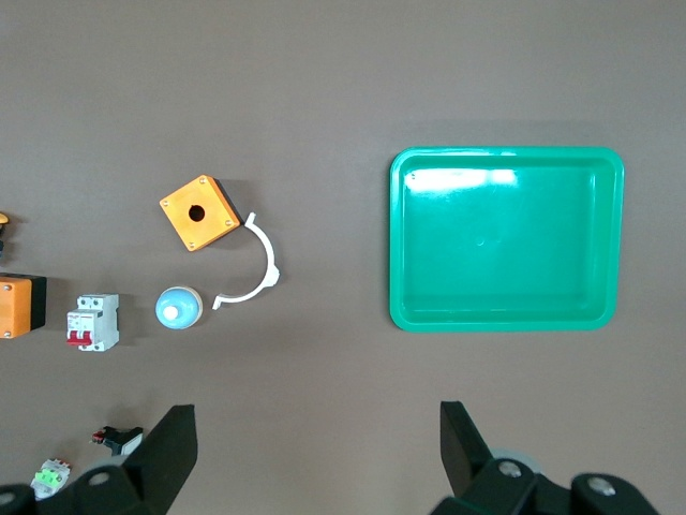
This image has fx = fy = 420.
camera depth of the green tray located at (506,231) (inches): 24.2
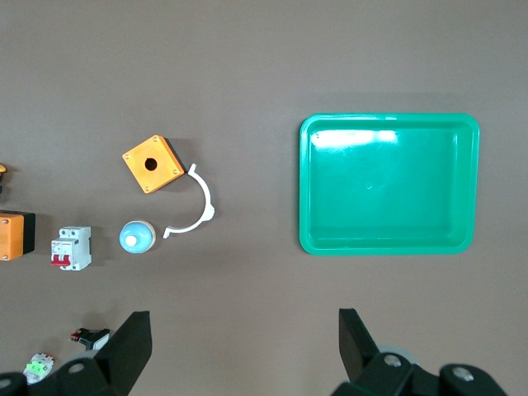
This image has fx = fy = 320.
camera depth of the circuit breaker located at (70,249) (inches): 22.0
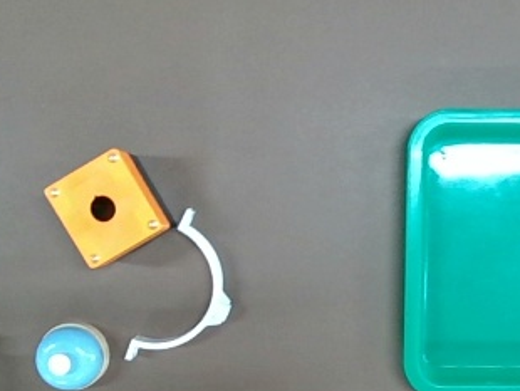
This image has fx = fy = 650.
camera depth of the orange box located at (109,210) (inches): 21.7
